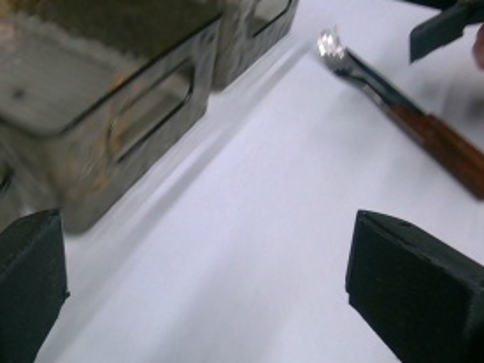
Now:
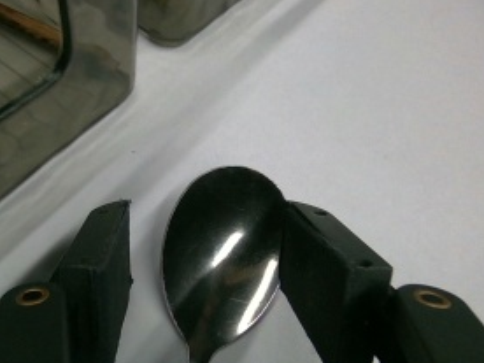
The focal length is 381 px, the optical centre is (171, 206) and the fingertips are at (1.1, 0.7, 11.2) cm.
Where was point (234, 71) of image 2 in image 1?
[124, 249]
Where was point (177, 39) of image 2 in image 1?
[81, 230]
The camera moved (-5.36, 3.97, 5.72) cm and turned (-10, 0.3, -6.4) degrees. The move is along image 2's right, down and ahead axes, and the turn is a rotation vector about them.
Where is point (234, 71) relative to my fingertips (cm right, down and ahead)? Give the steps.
Same point in image 1: (124, 249)
Lens distortion: small
With the camera's turn undone = (124, 249) rotated by (10, -0.3, 6.4) degrees = (121, 177)
Shift in x = 121 - 234 = -113 px
Pixels from centre = 121 - 171 = -50 px
Depth = (focal length × move right - pixels from centre × move ahead) / shift = (381 × (-5.36) - (-50) × 5.72) / (-113) = (-2042.16 - (-286)) / (-113) = -1756.16 / (-113) = 15.5 cm
Right of the camera = (x - centre x) × depth / focal length = (234 - 171) × 15.5 / 381 = 2.6 cm
Down from the camera = (y - centre y) × depth / focal length = (71 - 206) × 15.5 / 381 = -5.5 cm
Offset = (right, down, depth) - fingertips = (2.6, -5.5, 15.5) - (1.1, 0.7, 11.2) = (1.5, -6.2, 4.3) cm
Is that point where the fingertips would close? no
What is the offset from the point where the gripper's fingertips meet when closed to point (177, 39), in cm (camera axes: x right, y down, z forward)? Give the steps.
Same point in image 1: (81, 230)
Lens distortion: small
With the camera's turn undone = (81, 230) rotated by (10, -0.3, 6.4) degrees = (80, 153)
Shift in y = 153 - 39 = 114 px
Pixels from centre = 153 - 206 = -53 px
Depth = (focal length × move down - pixels from centre × move ahead) / shift = (381 × 3.97 - (-53) × 5.72) / 114 = (1512.57 - (-303.16)) / 114 = 1815.73 / 114 = 15.9 cm
Right of the camera = (x - centre x) × depth / focal length = (177 - 171) × 15.9 / 381 = 0.3 cm
Down from the camera = (y - centre y) × depth / focal length = (39 - 206) × 15.9 / 381 = -7.0 cm
Offset = (right, down, depth) - fingertips = (0.3, -7.0, 15.9) - (1.1, 0.7, 11.2) = (-0.8, -7.7, 4.7) cm
Is that point where the fingertips would close? no
